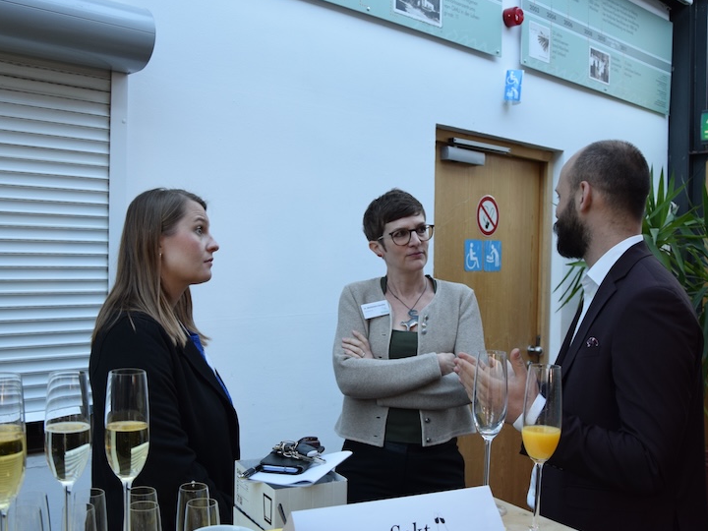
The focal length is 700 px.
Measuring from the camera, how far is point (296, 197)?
2968 millimetres

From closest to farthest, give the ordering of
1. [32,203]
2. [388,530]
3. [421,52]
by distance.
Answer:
[388,530] < [32,203] < [421,52]

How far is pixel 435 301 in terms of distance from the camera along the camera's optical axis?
244 cm

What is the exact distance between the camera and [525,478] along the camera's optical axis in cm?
428

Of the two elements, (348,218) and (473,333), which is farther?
(348,218)

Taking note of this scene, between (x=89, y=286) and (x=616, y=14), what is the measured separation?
13.4 ft

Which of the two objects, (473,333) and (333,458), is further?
(473,333)

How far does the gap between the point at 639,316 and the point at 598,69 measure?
360 cm

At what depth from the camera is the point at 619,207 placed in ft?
5.80

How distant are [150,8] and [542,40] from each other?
8.35 feet

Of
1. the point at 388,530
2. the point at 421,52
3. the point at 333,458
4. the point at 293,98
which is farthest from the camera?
the point at 421,52

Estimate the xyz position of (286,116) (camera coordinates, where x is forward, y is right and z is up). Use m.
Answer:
(2.93, -0.28, 0.62)

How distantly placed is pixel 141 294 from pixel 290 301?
4.06ft

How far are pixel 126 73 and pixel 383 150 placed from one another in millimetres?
1294

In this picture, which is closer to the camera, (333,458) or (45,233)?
(333,458)

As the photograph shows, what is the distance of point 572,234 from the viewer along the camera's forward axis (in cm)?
185

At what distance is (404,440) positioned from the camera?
7.51 feet

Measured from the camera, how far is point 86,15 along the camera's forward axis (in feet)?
7.05

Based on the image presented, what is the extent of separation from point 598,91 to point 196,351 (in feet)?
12.5

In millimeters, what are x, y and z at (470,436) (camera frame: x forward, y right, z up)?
(3817, 643, -941)

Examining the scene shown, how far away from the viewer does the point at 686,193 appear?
532 centimetres

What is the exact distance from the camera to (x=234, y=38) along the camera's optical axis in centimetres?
274

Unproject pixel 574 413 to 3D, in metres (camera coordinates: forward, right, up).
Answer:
(1.64, 0.52, -0.35)
